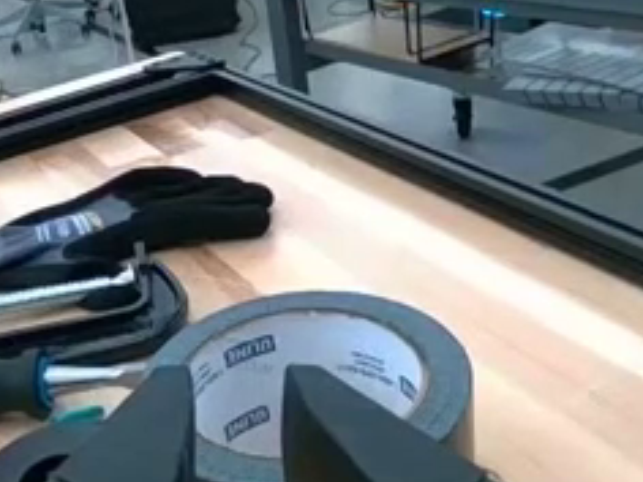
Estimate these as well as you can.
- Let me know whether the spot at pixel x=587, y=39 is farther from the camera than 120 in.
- no
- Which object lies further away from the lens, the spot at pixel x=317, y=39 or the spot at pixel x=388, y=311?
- the spot at pixel x=317, y=39
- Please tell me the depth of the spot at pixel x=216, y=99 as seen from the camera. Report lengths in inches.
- 31.8 in
